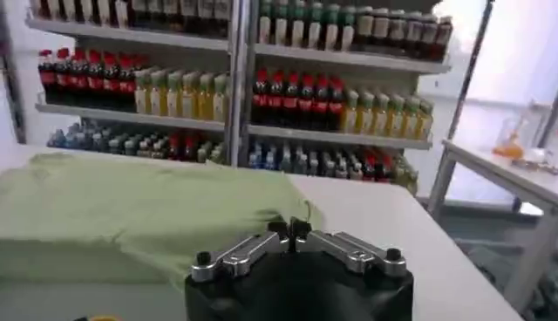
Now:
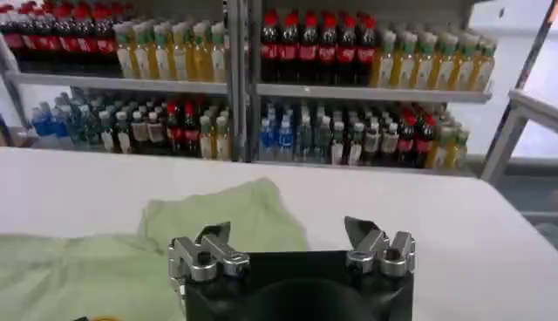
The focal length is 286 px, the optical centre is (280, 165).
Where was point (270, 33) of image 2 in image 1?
[261, 86]
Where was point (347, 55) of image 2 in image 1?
[321, 106]
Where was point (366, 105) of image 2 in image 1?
[337, 148]
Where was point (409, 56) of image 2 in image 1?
[369, 110]
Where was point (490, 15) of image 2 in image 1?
[429, 85]
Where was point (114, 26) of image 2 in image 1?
[135, 72]
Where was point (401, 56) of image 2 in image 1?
[363, 110]
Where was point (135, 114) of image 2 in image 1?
[142, 144]
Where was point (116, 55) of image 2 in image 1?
[133, 94]
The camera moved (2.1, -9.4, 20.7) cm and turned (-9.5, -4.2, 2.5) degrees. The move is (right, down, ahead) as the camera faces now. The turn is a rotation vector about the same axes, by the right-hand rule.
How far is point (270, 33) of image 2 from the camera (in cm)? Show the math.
In image 1: (261, 86)
Lens distortion: small
Corrected for the turn = (261, 86) rotated by (9.5, 4.2, -2.5) degrees = (277, 33)
Shift in x = 277 − 270 = 7 px, too small to triangulate
Estimated depth ≈ 101.1 cm
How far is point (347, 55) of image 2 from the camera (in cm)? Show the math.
In image 1: (321, 106)
Lens distortion: small
Corrected for the turn = (321, 106) rotated by (9.5, 4.2, -2.5) degrees = (341, 51)
Shift in x = 341 − 347 = -6 px, too small to triangulate
Estimated depth ≈ 103.0 cm
